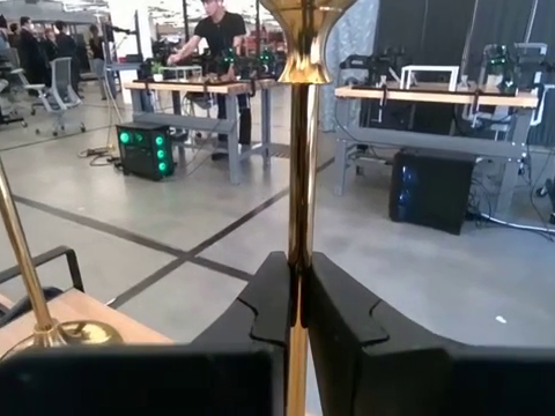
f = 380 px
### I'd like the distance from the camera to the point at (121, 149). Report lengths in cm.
352.4 cm

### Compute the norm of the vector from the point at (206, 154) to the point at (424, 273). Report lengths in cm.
267.6 cm

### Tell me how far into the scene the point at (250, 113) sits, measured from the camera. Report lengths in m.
3.437 m

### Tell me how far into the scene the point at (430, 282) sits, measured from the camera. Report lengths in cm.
196.0 cm

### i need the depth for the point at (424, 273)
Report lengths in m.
2.037 m

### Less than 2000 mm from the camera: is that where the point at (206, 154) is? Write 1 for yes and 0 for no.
0

